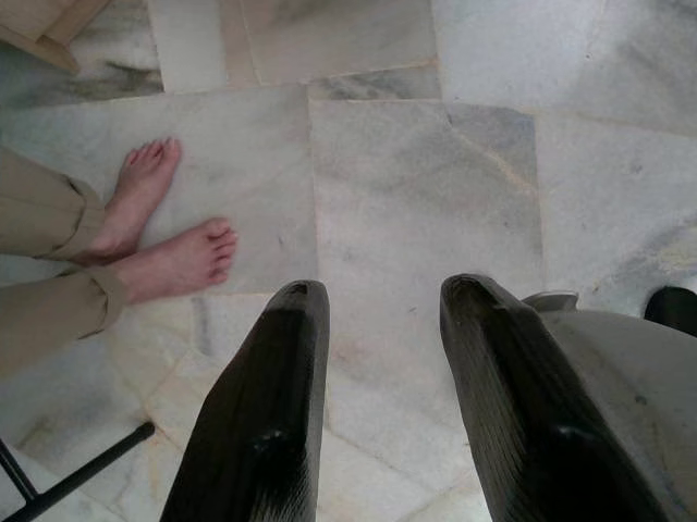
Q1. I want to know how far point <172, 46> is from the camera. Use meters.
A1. approximately 0.722 meters

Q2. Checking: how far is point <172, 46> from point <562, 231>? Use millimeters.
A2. approximately 680 millimeters

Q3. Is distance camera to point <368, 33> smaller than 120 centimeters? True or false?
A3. true

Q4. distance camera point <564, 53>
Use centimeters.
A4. approximately 62.4 centimeters

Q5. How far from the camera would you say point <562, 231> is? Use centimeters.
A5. approximately 62.5 centimeters

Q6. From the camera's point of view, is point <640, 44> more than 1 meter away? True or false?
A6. false

